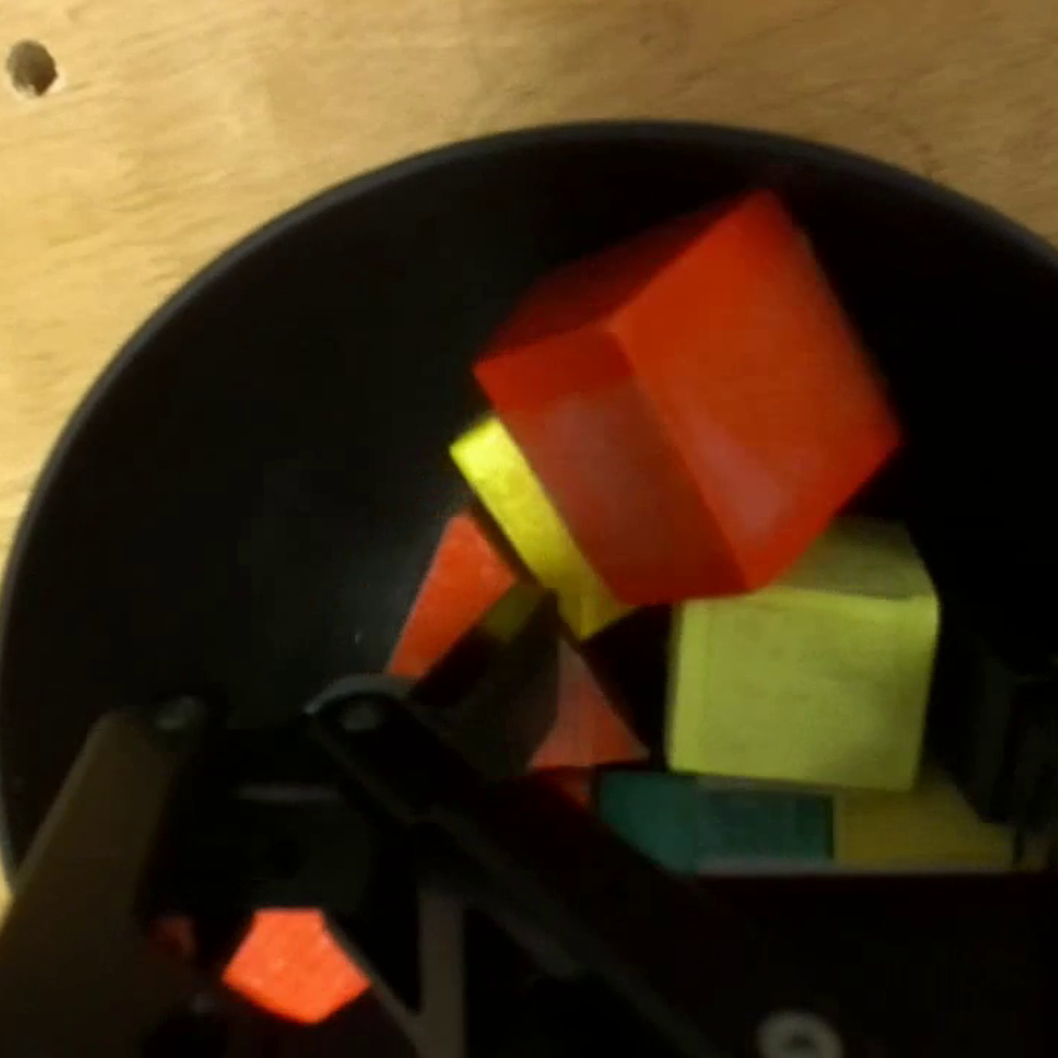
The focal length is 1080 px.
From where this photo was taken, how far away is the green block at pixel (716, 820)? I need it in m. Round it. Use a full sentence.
In camera coordinates, the green block at pixel (716, 820) has a depth of 0.16 m.
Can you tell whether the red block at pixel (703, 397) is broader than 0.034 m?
yes
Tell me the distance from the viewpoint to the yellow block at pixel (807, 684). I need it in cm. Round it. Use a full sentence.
The distance from the camera to the yellow block at pixel (807, 684) is 15 cm.
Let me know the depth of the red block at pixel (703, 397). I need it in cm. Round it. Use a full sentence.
Seen from the camera, the red block at pixel (703, 397) lies at a depth of 13 cm.
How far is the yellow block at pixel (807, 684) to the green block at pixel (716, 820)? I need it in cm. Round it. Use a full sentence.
A string stretched from the yellow block at pixel (807, 684) to the green block at pixel (716, 820) would measure 3 cm.
